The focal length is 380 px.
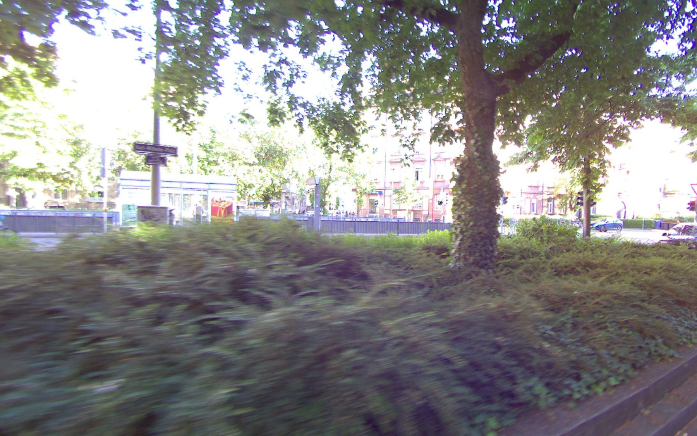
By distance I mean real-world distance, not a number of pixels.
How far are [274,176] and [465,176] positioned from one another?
34.3 meters

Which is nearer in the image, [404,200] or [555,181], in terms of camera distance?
[404,200]

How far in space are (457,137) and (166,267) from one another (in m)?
5.02

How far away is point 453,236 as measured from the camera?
5.93m

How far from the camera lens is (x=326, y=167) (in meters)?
39.9

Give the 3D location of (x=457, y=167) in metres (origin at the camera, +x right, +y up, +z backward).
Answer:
(1.72, 0.76, -5.99)

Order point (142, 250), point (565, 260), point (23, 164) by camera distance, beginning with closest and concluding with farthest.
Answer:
point (142, 250), point (565, 260), point (23, 164)

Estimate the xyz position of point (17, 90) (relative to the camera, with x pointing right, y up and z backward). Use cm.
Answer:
(-572, 211, -675)

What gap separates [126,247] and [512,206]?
5455 centimetres

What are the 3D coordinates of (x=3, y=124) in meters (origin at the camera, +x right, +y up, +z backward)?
(-27.51, 7.19, -31.17)

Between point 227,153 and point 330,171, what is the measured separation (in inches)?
397

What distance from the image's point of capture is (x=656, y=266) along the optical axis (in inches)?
236

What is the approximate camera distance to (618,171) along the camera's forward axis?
194ft

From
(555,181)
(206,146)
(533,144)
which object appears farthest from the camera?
(555,181)

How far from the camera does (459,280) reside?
5.08m

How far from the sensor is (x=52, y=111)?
33547 millimetres

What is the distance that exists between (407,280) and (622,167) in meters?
68.1

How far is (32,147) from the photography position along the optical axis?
31615 mm

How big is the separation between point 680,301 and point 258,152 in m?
37.3

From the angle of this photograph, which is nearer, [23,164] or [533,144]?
[533,144]

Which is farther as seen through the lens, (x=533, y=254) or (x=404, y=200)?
(x=404, y=200)

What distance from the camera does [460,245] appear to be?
18.7ft

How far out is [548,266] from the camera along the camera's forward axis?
6.56 metres
